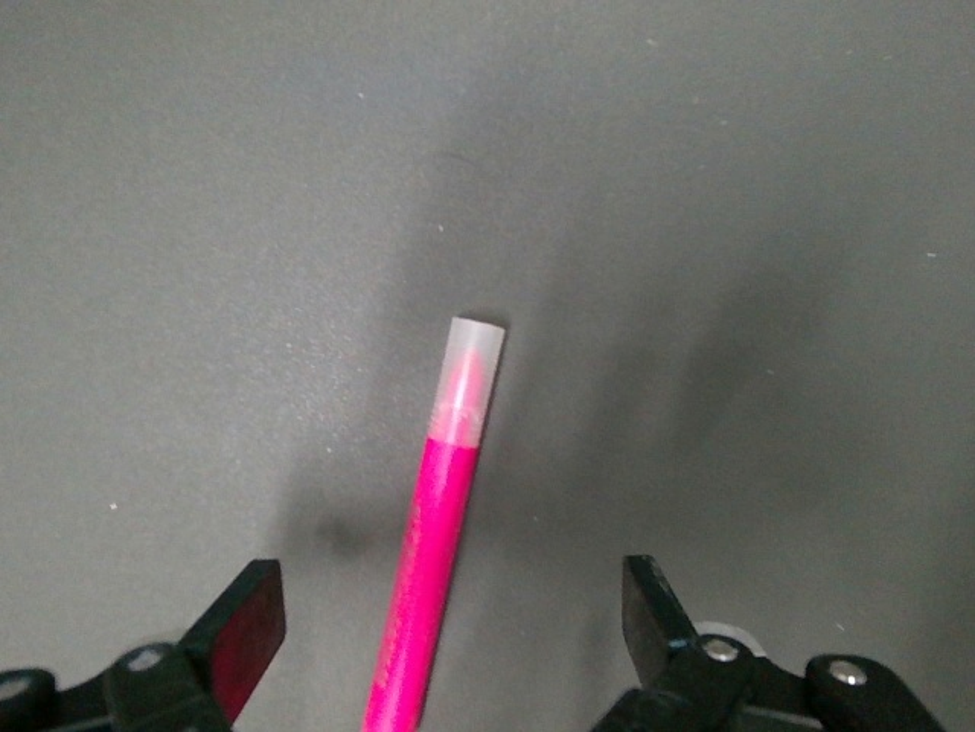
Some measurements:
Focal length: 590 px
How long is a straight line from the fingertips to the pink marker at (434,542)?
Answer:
1.6 cm
